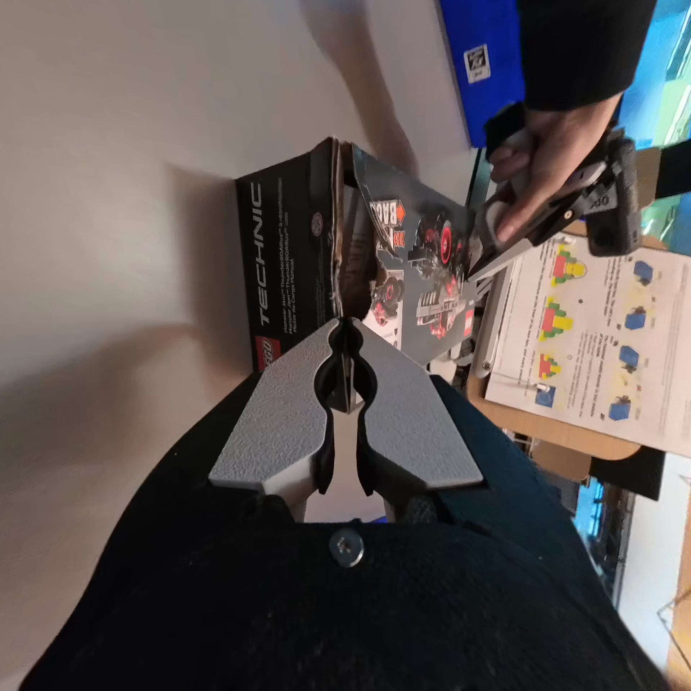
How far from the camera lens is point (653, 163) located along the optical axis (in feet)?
4.737

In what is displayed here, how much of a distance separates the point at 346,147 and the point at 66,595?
264mm

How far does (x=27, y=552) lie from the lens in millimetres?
135

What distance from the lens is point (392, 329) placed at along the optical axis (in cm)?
18.8

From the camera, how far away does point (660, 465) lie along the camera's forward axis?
1132 millimetres

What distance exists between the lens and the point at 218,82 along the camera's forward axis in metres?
0.171

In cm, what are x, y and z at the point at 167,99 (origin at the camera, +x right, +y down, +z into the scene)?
(-9.4, -13.0, 15.3)

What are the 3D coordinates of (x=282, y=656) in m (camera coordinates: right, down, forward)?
(-0.008, 0.042, 0.039)

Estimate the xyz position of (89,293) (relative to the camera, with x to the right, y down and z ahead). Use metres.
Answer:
(-0.123, -0.025, 0.139)

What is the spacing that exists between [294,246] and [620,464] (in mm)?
1708

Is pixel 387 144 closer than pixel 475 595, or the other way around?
pixel 475 595

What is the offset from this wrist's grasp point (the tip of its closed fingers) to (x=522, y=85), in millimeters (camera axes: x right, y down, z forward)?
(249, -351, 256)

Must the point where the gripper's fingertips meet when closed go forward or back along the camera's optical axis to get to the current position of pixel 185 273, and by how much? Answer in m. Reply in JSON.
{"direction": "forward", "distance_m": 0.020}

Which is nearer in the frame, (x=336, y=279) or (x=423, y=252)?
(x=336, y=279)

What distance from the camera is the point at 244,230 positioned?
191 mm

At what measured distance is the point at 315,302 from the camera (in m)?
0.159

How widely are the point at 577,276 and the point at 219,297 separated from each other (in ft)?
1.647

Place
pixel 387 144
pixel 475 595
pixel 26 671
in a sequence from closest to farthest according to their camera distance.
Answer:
pixel 475 595, pixel 26 671, pixel 387 144

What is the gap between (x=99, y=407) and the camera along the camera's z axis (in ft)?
0.487

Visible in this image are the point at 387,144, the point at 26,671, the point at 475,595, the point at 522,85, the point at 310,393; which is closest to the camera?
the point at 475,595

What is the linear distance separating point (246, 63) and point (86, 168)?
12.2 centimetres

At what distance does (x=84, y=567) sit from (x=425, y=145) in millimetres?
511

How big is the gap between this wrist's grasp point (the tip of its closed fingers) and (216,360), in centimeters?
10.0

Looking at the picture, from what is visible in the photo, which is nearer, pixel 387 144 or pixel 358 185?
pixel 358 185

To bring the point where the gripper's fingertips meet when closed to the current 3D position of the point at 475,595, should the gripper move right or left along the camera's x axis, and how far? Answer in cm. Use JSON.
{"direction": "right", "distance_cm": 2.0}

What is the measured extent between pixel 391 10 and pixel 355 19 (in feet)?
0.236

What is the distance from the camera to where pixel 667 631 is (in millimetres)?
4384
